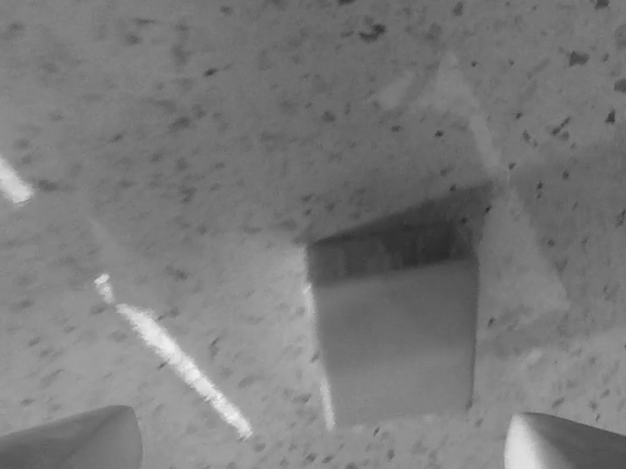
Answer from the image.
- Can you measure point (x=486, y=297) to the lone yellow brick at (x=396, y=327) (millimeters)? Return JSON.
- {"estimate_mm": 30}
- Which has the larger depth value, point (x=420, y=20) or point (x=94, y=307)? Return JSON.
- {"estimate": "point (x=94, y=307)"}
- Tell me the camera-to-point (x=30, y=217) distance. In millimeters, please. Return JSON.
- {"estimate_mm": 95}
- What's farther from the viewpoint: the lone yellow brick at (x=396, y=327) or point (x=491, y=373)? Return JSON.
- {"estimate": "point (x=491, y=373)"}
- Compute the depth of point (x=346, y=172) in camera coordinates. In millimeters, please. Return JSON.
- {"estimate_mm": 94}
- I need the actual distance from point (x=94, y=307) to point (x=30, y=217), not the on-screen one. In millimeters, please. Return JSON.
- {"estimate_mm": 23}
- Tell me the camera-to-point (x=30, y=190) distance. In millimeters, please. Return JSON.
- {"estimate_mm": 92}
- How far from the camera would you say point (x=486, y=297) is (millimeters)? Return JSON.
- {"estimate_mm": 109}
